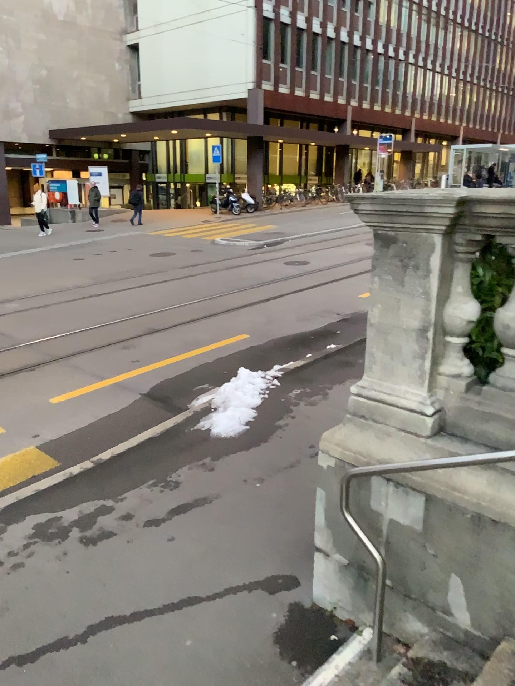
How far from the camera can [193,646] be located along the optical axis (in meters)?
2.81

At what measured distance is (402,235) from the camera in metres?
2.45

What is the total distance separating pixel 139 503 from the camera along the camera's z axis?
4047 millimetres

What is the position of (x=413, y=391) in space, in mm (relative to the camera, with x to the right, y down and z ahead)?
(722, 257, 2613)

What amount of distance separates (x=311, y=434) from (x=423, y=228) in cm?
294

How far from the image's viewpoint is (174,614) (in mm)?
3012

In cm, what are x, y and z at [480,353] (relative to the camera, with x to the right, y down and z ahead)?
(101, 8, 257)

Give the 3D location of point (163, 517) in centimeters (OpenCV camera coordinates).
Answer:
(-63, 124, 386)

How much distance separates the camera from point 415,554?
257cm

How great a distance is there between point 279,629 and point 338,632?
0.99ft

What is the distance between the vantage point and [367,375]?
2725 mm

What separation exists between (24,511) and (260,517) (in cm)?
169

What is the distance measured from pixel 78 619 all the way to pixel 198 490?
1320 millimetres

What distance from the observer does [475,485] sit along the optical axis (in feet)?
7.71

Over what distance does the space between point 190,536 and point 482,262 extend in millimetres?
2434

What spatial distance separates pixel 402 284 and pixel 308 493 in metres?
2.05

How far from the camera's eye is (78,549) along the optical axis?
141 inches

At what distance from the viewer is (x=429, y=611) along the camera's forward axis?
2562 millimetres
